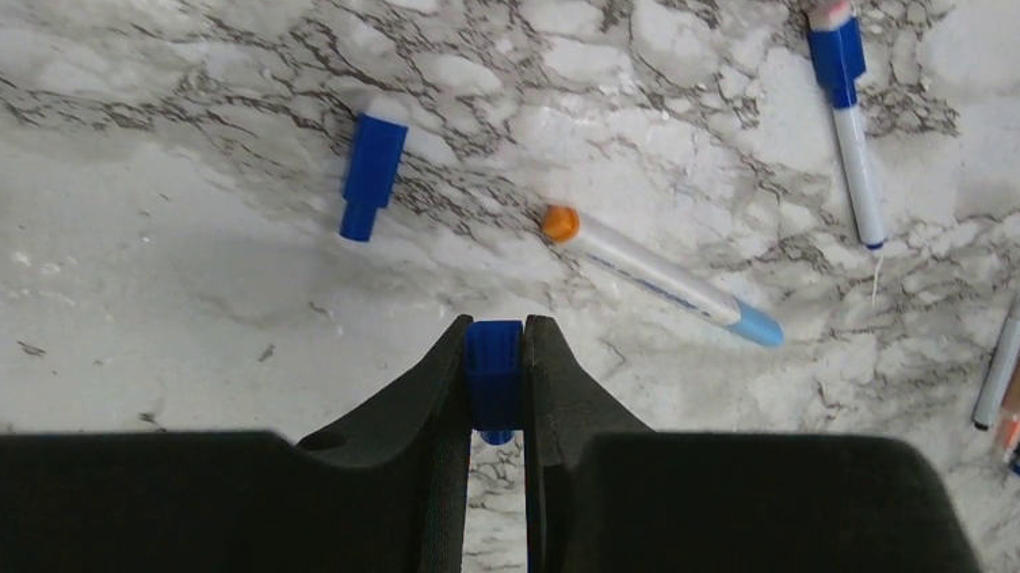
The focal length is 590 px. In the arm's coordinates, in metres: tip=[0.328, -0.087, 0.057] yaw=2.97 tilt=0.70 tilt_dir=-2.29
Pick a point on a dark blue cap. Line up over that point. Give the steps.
Dark blue cap: at (491, 362)
Where the gripper would land: (449, 275)
Offset right in the picture: about -0.013 m (measured parallel to the ground, though from here the point appears right of the landing spot)
Offset up in the picture: about 0.007 m (measured parallel to the ground, though from here the point appears below the landing spot)
Picture right, in the arm's axes = (cos(yaw), sin(yaw)) = (cos(2.97), sin(2.97)) = (-0.985, 0.171)
Picture up, in the arm's axes = (-sin(yaw), cos(yaw)) = (-0.171, -0.985)
Move = offset right * picture right + offset up * picture up = -0.013 * (-0.985, 0.171) + 0.007 * (-0.171, -0.985) = (0.012, -0.009) m
New position = tip + move = (0.328, -0.087) + (0.012, -0.009) = (0.340, -0.096) m
Distance to move = sqrt(0.012^2 + (-0.009)^2) = 0.015 m
Lined up already (within 0.02 m)? 0.015 < 0.02, so yes
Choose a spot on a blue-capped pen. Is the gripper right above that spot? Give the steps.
Blue-capped pen: at (835, 30)
Where the gripper would land: (449, 275)
Offset right in the picture: about 0.140 m
Offset up in the picture: about 0.078 m
Picture right, in the arm's axes = (cos(yaw), sin(yaw)) = (cos(2.97), sin(2.97)) = (-0.985, 0.171)
Picture up, in the arm's axes = (-sin(yaw), cos(yaw)) = (-0.171, -0.985)
Move = offset right * picture right + offset up * picture up = 0.140 * (-0.985, 0.171) + 0.078 * (-0.171, -0.985) = (-0.151, -0.053) m
New position = tip + move = (0.328, -0.087) + (-0.151, -0.053) = (0.177, -0.140) m
Distance to move = sqrt((-0.151)^2 + (-0.053)^2) = 0.160 m
Lined up (within 0.02 m)? 0.160 >= 0.02, so no
